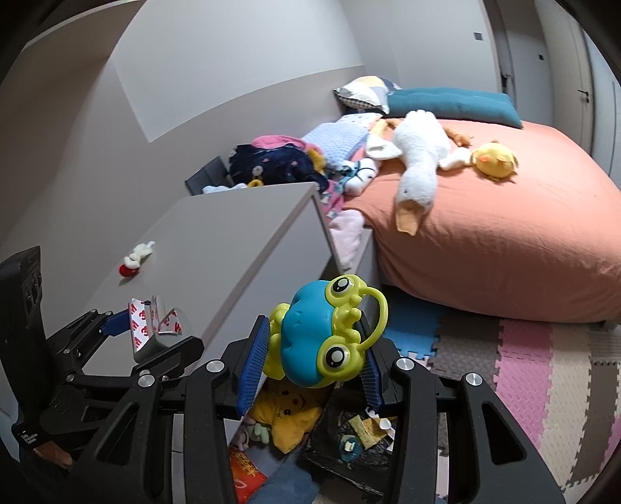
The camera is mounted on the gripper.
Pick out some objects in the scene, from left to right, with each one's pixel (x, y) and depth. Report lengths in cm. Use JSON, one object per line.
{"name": "small white red toy", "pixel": [130, 267], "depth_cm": 39.2}
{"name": "dark blue clothing", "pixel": [286, 163], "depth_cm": 63.9}
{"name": "light blue pillow", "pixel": [338, 141], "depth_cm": 92.4}
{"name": "white goose plush toy", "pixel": [424, 145], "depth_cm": 80.4}
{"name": "teal long pillow", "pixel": [445, 103], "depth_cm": 124.0}
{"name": "yellow chick plush toy", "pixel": [493, 159], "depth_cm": 67.5}

